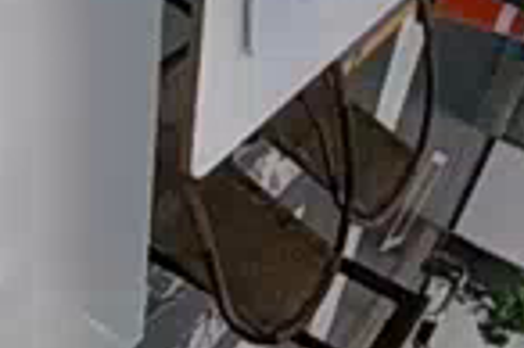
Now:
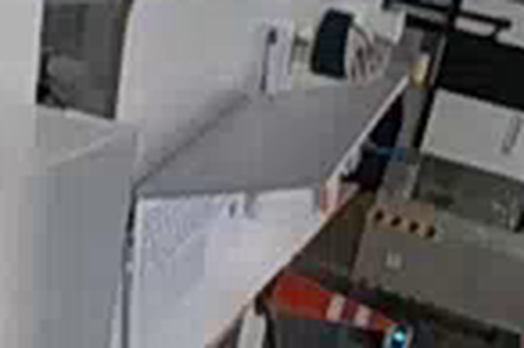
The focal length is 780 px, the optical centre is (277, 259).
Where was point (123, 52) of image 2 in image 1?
out of view
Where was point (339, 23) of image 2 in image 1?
out of view
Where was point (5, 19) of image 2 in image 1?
out of view
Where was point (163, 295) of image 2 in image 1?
out of view
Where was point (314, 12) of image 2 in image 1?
out of view
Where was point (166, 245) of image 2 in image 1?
out of view
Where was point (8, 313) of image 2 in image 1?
out of view
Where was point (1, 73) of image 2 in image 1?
out of view
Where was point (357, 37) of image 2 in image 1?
out of view
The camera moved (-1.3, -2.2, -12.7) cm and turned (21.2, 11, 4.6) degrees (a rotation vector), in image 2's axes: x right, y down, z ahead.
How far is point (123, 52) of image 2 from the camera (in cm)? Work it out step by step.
In image 1: out of view, so can't triangulate
Estimated depth ~ 75.5 cm
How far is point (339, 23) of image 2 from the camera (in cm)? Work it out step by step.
In image 1: out of view, so can't triangulate
Estimated depth ~ 137.6 cm
